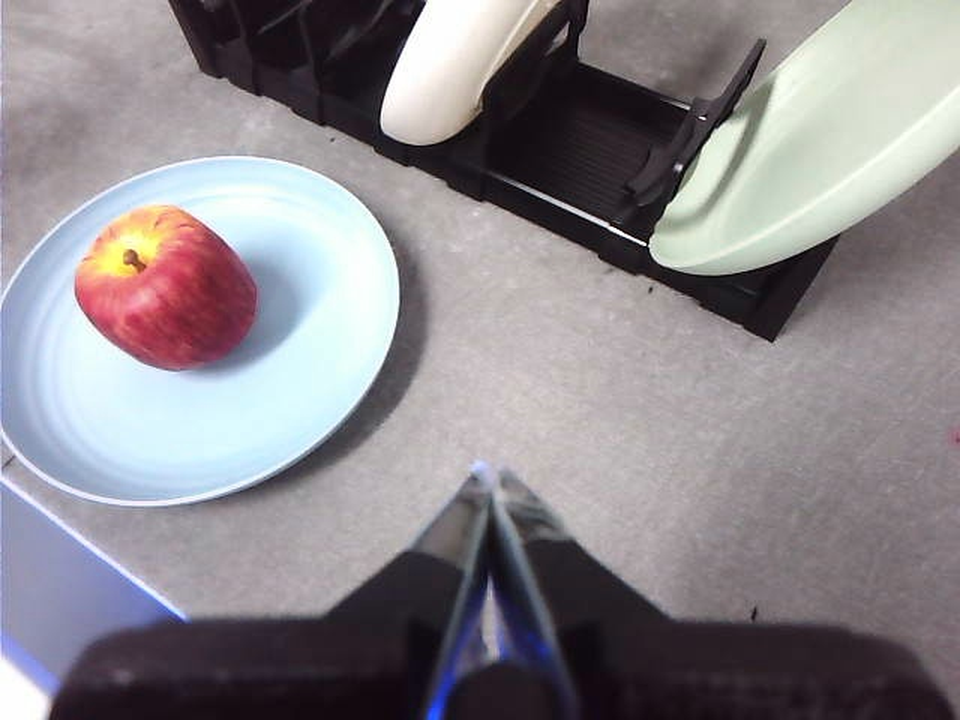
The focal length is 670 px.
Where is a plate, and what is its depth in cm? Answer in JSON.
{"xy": [302, 345], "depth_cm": 34.4}
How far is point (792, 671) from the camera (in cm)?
5.3
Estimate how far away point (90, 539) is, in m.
0.304
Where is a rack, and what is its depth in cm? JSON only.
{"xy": [584, 150], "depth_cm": 40.8}
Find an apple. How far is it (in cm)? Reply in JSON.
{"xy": [167, 287], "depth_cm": 28.8}
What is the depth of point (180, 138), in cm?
42.3
